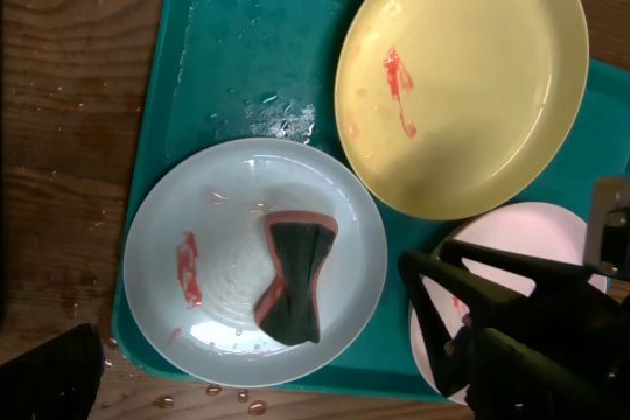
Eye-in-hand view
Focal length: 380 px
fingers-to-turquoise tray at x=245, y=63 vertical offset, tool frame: up 2 inches
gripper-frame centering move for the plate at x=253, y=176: left 1 inch; down 1 inch
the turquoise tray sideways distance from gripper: left 1 inch
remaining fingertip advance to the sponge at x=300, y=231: 6 inches
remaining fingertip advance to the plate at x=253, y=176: 7 inches
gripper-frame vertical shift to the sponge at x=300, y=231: down 2 inches
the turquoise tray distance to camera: 10 inches
